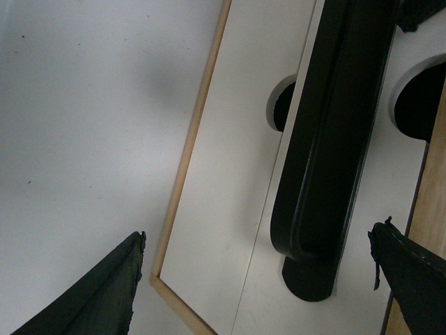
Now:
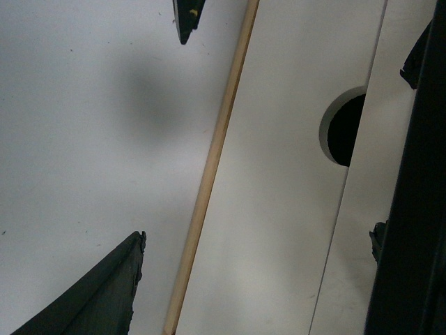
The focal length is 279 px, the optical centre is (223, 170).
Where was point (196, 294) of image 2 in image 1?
[177, 238]
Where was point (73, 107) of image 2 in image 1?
[81, 88]
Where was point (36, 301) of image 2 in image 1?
[54, 237]
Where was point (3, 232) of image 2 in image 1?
[29, 182]
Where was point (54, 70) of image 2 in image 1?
[66, 59]
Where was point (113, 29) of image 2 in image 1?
[111, 28]
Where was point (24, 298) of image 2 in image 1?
[45, 233]
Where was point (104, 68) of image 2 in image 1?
[105, 58]
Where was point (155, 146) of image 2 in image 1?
[145, 121]
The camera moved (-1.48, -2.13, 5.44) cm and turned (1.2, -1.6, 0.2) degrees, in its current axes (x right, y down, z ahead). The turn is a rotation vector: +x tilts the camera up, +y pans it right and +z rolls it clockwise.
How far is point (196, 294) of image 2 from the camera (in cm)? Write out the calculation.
Match in image 1: (177, 238)
Lens distortion: small
Corrected for the turn = (177, 238) rotated by (-1.2, 1.6, -0.2) degrees = (185, 244)
Shift in y = 244 - 294 = -50 px
Pixels from centre = 244 - 170 = 74 px
Depth = (focal length * move down - pixels from centre * move ahead) / shift = (279 * (-2.13) - 74 * 5.44) / (-50) = (-594.27 - 402.56) / (-50) = -996.83 / (-50) = 19.9 cm
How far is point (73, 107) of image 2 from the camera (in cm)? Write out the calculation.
Match in image 1: (81, 88)
Lens distortion: small
Corrected for the turn = (81, 88) rotated by (-1.2, 1.6, -0.2) degrees = (91, 96)
Shift in x = 91 - 73 = 18 px
Pixels from centre = 91 - 223 = -132 px
Depth = (focal length * move right - pixels from centre * move ahead) / shift = (279 * (-1.48) - (-132) * 5.44) / 18 = (-412.92 - (-718.08)) / 18 = 305.16 / 18 = 17.0 cm
